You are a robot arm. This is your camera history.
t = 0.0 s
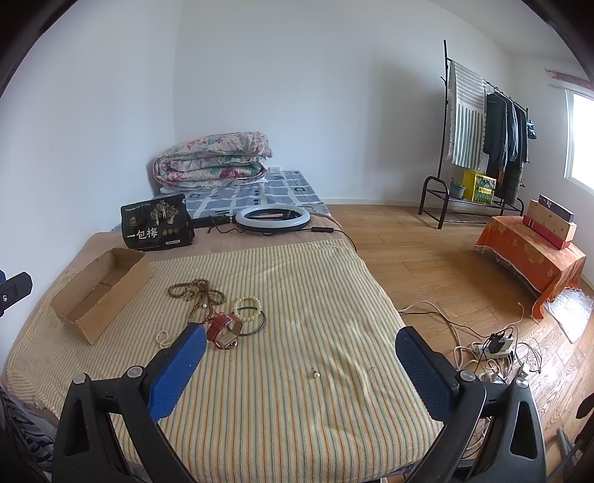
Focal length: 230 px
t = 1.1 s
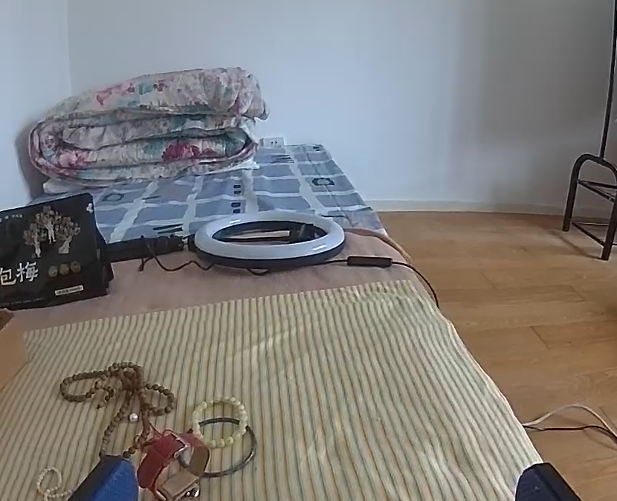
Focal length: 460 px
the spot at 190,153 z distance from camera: 1.35 m
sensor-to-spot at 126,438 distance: 0.37 m
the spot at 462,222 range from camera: 1.90 m
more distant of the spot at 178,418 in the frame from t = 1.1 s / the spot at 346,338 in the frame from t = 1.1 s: the spot at 346,338 in the frame from t = 1.1 s
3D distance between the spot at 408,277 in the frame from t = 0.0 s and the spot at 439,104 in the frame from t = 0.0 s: 1.81 m
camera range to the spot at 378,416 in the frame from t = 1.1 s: 0.40 m
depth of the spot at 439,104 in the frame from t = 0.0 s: 1.51 m
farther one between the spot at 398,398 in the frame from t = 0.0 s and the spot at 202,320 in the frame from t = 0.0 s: the spot at 202,320 in the frame from t = 0.0 s
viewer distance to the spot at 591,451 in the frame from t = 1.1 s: 0.71 m
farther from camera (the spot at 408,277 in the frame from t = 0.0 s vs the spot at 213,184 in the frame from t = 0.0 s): the spot at 213,184 in the frame from t = 0.0 s
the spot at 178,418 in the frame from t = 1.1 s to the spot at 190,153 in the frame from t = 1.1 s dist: 1.07 m
